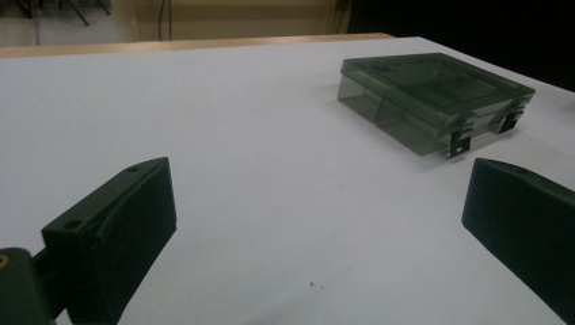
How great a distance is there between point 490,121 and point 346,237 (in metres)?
0.245

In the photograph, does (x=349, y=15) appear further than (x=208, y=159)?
Yes

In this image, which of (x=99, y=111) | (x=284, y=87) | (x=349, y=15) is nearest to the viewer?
(x=99, y=111)

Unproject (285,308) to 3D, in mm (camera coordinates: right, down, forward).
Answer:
(-1, 72, 145)

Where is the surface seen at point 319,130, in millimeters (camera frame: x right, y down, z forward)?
(31, -31, 289)

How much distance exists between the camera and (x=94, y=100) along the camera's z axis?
26.8cm

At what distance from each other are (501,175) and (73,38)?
9.175ft

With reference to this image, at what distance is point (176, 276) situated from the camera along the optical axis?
0.149 metres

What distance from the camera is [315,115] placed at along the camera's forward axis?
312mm

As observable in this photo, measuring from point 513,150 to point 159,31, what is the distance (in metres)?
1.547

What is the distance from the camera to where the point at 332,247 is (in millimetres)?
179

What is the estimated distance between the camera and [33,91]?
0.866 ft

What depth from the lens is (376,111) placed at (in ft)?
1.004

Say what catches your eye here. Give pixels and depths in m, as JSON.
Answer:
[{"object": "box", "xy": [434, 95], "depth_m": 0.294}]

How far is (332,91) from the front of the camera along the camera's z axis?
1.215ft

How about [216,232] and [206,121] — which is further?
[206,121]

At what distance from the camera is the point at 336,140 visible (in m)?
0.279

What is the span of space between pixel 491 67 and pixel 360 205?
56.8 centimetres
